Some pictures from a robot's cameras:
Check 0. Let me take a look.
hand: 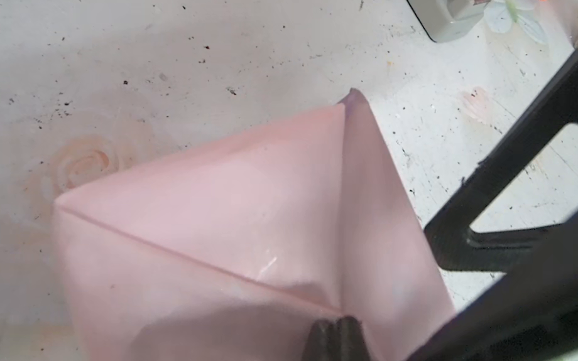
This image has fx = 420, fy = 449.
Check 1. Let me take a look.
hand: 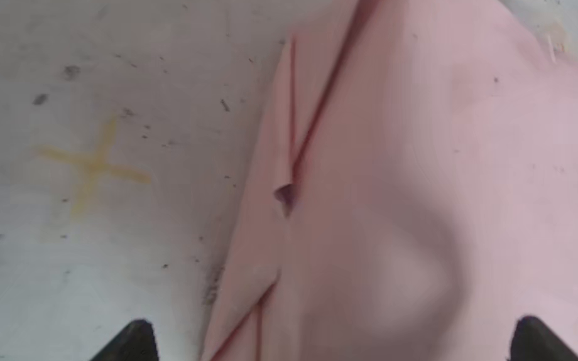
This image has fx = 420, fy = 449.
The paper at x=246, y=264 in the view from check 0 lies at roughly 10.9 centimetres from the camera.
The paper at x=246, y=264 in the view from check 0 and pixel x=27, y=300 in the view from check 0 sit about 14.2 centimetres from each other.
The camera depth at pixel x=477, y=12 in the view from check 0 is 32.3 centimetres.
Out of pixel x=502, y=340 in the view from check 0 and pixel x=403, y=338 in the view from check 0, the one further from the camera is pixel x=403, y=338 in the view from check 0.
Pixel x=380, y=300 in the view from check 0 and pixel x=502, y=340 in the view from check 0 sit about 4.0 centimetres from each other.
